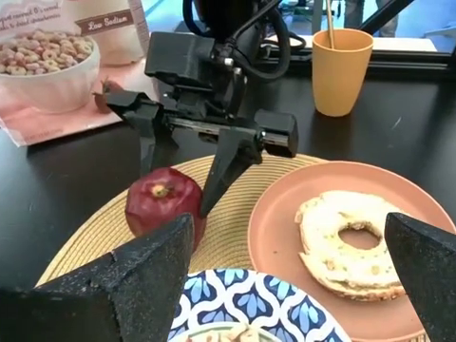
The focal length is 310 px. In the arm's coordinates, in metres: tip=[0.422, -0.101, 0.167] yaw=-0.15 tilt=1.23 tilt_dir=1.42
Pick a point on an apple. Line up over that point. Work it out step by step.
Apple: pixel (165, 201)
Where the gripper would land: below the picture
Gap right in the picture ≈ -0.084 m
Gap up in the picture ≈ 0.094 m
Picture right, in the arm's axes = (cos(yaw), sin(yaw)) = (cos(-0.15), sin(-0.15)) = (0.989, -0.149)
Picture up, in the arm's axes = (-sin(yaw), cos(yaw)) = (0.149, 0.989)
Move = gap right × picture right + gap up × picture up = -0.084 × (0.989, -0.149) + 0.094 × (0.149, 0.989) = (-0.069, 0.105) m
New position = tip + move = (0.422, -0.101) + (-0.069, 0.105) = (0.353, 0.004) m
Distance to move = √((-0.069)² + 0.105²) = 0.126 m
Lined up already (within 0.02 m)? 0.126 ≥ 0.02, so no
